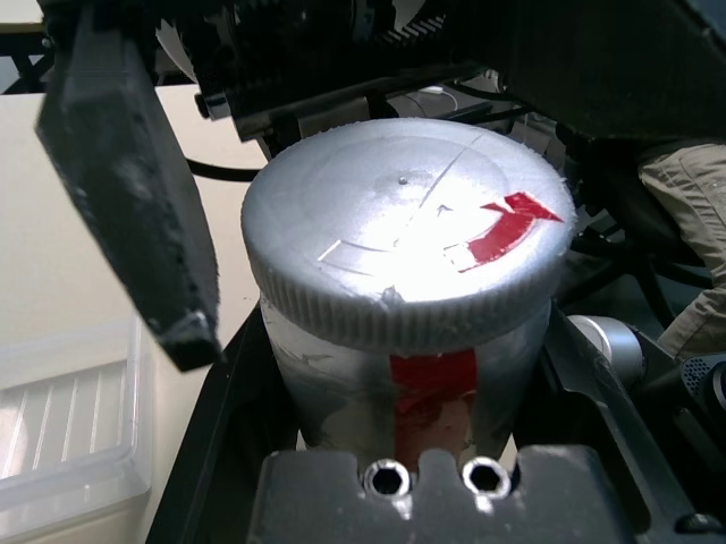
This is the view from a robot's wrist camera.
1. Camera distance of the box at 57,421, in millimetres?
Roughly 233mm from the viewpoint.
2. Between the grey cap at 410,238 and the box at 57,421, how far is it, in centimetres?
I get 24.9cm.
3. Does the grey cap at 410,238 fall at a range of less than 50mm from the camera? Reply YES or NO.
NO
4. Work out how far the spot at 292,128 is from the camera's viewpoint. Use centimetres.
Roughly 12.5cm.
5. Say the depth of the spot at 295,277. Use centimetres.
The camera is 6.9cm from the spot at 295,277.
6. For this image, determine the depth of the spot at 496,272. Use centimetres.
It's about 6.7cm away.
